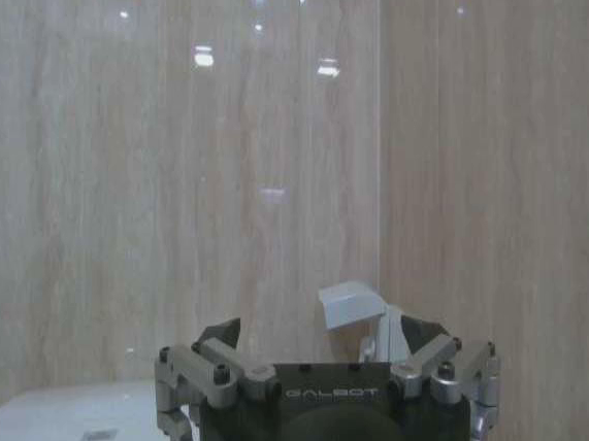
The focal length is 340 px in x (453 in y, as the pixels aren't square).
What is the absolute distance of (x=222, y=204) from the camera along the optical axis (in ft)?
2.198

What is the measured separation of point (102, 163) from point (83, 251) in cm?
13.2

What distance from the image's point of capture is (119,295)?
648 mm

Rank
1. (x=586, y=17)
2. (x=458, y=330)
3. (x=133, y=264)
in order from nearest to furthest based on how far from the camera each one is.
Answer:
1. (x=586, y=17)
2. (x=458, y=330)
3. (x=133, y=264)

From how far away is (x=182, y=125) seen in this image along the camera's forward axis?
677 millimetres

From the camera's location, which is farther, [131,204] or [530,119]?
[131,204]

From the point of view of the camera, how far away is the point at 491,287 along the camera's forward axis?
354 mm

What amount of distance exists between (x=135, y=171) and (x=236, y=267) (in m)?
0.241

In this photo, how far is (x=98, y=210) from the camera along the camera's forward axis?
65.7 cm

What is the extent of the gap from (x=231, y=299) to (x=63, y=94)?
1.455ft

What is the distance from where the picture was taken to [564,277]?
266 mm

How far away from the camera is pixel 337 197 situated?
0.682 meters

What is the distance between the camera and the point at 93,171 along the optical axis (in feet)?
2.172

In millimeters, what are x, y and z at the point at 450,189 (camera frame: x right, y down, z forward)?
(210, -32, 439)

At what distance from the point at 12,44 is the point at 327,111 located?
2.033ft

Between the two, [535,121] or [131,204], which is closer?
[535,121]

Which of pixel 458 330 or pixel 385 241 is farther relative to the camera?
pixel 385 241

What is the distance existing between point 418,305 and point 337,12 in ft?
1.595

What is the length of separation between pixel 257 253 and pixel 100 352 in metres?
0.322

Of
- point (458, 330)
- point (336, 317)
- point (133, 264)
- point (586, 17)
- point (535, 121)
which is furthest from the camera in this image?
point (133, 264)

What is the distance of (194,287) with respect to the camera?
65.6 cm

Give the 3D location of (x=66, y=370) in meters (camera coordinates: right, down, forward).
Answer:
(-0.420, 0.208, 0.632)

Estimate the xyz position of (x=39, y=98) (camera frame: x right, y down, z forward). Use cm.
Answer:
(-49.0, -17.7, 66.8)
